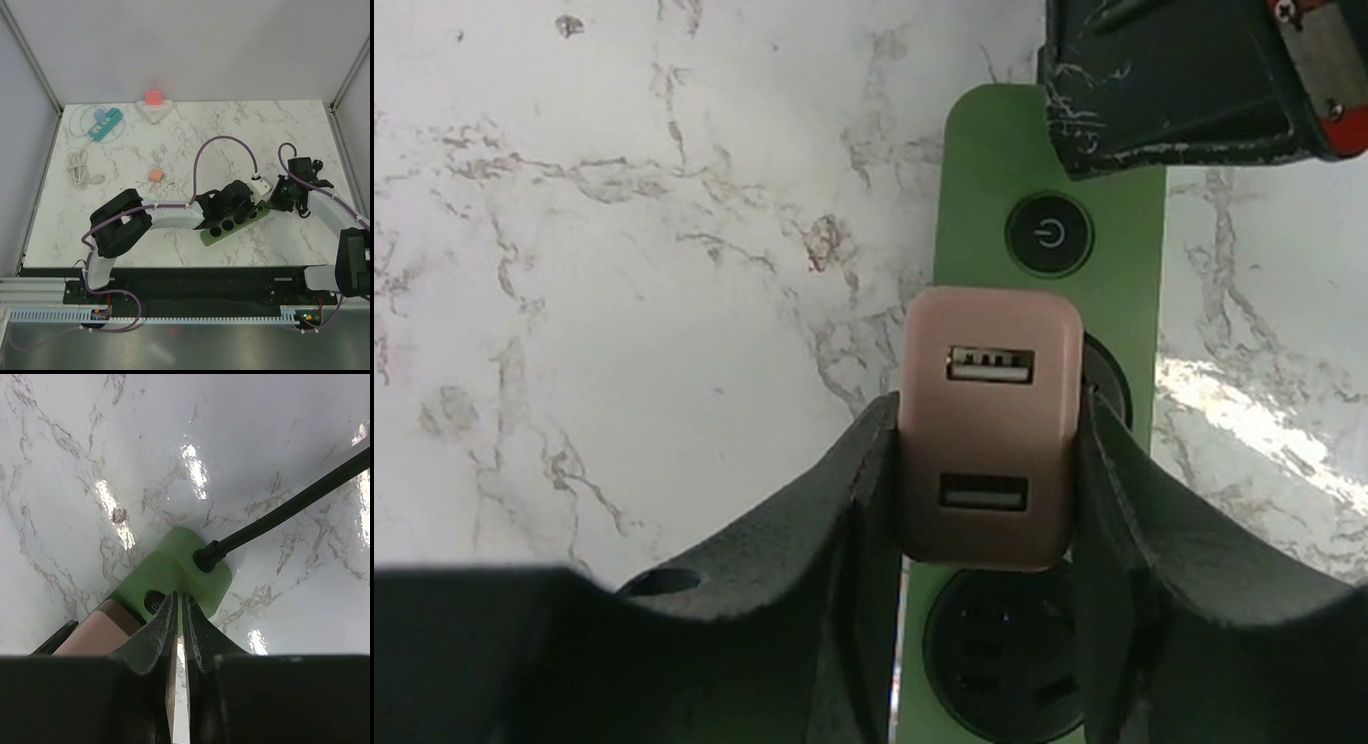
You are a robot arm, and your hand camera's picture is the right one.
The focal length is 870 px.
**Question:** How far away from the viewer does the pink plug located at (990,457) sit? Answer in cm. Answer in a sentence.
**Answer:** Relative to the camera, the pink plug located at (990,457) sits at a depth of 12.3 cm.

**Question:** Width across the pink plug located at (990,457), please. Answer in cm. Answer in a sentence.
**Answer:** The width of the pink plug located at (990,457) is 2.6 cm.

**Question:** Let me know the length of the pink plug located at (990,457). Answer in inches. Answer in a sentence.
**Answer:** Measured end to end, the pink plug located at (990,457) is approximately 1.6 in.

